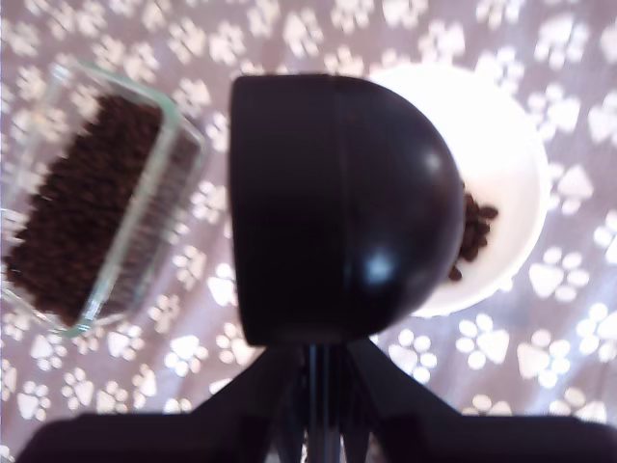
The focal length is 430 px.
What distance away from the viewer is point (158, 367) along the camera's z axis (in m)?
0.34

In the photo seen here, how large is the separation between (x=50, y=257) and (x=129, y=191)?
0.284 ft

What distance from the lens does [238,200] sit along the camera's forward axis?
0.189ft

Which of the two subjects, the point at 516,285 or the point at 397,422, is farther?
the point at 516,285

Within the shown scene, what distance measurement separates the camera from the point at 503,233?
0.24m

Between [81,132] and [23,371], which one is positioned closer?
[81,132]

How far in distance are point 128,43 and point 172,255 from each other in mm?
193

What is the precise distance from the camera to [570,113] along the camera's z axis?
28.1 centimetres

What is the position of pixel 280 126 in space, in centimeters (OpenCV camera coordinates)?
(-0.5, -1.5, 6.1)

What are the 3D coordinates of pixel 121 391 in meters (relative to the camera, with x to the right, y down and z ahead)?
(-0.158, 0.129, 0.360)

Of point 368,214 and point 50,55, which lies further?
point 50,55

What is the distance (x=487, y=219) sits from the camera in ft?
0.82

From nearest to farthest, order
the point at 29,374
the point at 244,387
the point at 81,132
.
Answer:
1. the point at 244,387
2. the point at 81,132
3. the point at 29,374

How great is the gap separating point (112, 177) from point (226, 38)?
0.14m

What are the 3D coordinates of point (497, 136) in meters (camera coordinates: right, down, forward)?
(0.095, -0.051, 0.228)

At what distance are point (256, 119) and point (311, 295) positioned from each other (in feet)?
0.09

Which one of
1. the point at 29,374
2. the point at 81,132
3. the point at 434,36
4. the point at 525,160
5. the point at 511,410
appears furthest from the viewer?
the point at 29,374

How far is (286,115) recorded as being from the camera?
6.2 centimetres

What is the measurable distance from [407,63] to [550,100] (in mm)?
98

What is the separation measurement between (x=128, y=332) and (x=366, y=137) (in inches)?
13.92

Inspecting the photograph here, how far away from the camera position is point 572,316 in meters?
0.27

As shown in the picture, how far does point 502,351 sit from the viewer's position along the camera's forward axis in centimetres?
28.1

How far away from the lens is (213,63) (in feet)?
1.18
